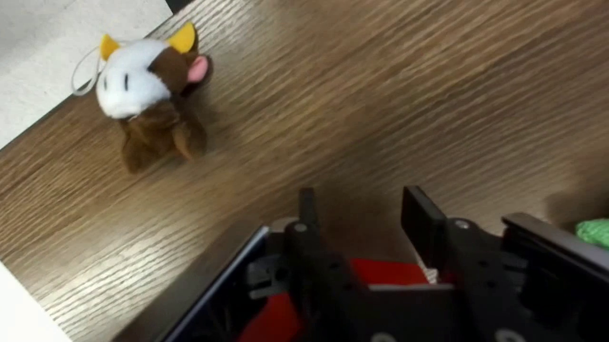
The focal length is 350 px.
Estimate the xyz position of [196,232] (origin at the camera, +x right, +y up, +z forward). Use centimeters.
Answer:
(-6.5, -3.6, 21.0)

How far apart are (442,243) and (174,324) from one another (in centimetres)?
9.7

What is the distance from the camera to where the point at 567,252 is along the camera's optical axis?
0.11 m

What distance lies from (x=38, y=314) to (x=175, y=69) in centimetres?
20.4

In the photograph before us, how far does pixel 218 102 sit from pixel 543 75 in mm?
158

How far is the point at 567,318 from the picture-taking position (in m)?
0.12

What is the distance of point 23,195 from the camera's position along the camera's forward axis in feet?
0.70

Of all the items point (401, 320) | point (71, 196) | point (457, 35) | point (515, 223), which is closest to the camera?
point (401, 320)

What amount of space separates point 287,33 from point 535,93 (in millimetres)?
122

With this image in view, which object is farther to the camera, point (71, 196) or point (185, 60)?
point (71, 196)

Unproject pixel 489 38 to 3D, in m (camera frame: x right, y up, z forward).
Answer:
(0.084, 0.061, 0.160)

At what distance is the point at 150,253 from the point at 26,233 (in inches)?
3.21

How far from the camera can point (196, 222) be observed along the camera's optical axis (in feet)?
0.68

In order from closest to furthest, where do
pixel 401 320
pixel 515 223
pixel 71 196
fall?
pixel 401 320
pixel 515 223
pixel 71 196

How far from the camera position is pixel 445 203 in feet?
0.61

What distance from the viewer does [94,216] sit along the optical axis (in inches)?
8.40

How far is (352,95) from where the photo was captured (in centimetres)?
17.5

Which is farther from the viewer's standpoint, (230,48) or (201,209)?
(201,209)

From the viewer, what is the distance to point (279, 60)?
0.569 feet

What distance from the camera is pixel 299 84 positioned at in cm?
17.6

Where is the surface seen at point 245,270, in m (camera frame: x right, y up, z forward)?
(-0.020, -0.032, 0.113)

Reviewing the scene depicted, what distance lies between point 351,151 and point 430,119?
0.04m

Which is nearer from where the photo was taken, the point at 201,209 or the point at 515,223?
the point at 515,223
